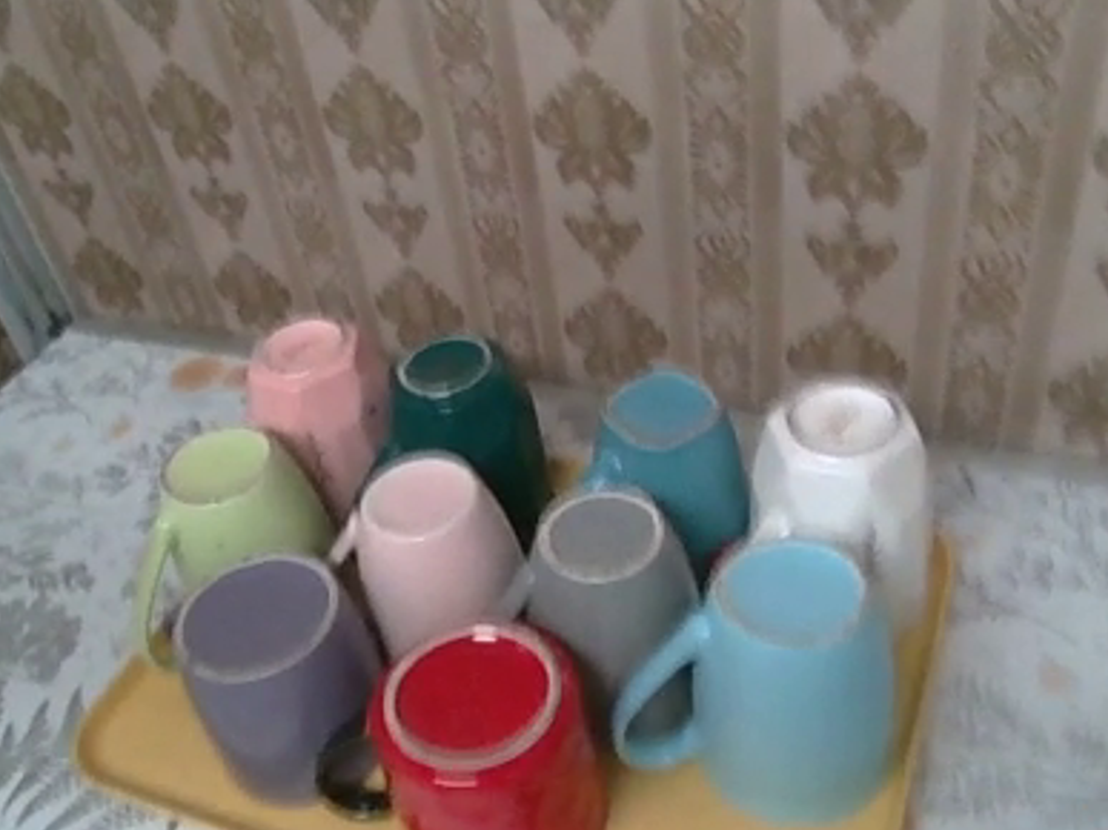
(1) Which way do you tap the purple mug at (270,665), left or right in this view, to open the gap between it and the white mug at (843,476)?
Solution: left
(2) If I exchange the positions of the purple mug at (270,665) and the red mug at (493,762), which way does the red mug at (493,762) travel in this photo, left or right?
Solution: left
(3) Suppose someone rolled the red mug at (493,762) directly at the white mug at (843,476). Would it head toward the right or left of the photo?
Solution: right
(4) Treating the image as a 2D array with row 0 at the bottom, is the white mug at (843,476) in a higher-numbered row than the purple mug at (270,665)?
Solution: yes
